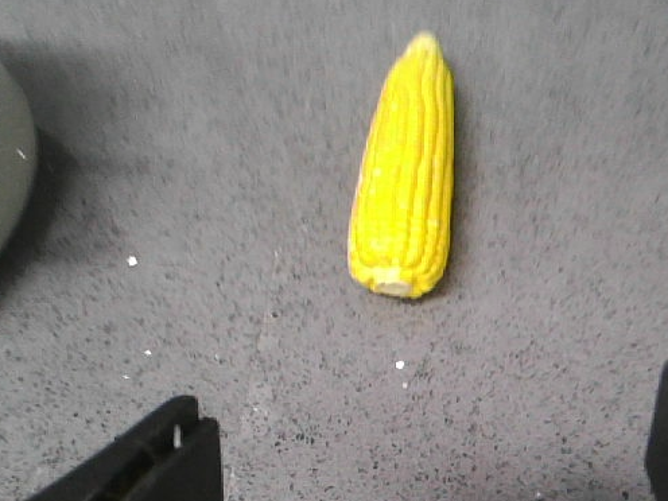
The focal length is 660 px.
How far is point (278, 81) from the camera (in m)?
0.44
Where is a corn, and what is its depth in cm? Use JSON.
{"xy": [402, 206], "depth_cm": 32.7}
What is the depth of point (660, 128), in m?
0.40
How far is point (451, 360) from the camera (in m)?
0.33
